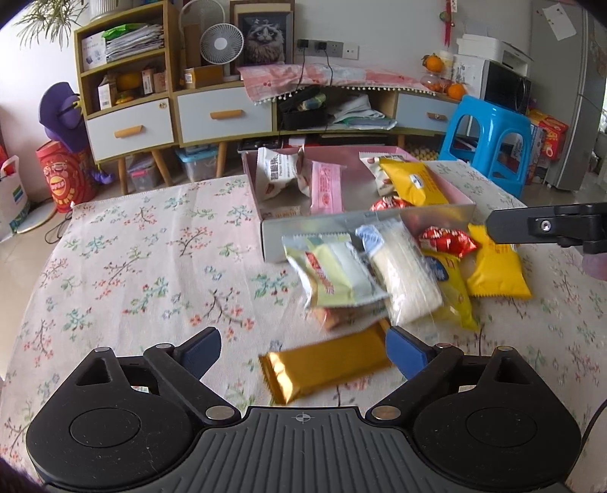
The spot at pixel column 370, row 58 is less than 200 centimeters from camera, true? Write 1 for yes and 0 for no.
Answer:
1
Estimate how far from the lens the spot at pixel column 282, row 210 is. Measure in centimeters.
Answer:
approximately 30.9 centimeters
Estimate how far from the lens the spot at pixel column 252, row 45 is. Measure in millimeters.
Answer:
approximately 977 millimeters
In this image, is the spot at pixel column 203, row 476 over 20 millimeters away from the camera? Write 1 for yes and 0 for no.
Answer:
1
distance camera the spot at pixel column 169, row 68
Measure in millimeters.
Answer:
approximately 772 millimeters
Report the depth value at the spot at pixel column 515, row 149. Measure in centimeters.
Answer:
approximately 131.4 centimeters
